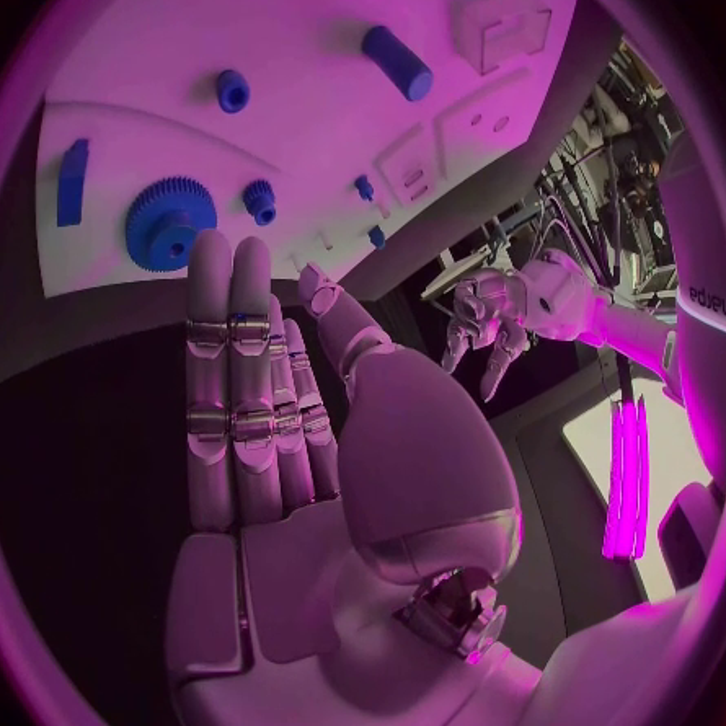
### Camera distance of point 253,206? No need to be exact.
5 inches

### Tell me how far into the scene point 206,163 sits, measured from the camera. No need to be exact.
4 inches

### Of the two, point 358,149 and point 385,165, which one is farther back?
Point 385,165

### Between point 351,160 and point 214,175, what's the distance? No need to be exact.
4 inches

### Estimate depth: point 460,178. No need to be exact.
11 inches

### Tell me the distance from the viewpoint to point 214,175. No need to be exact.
4 inches

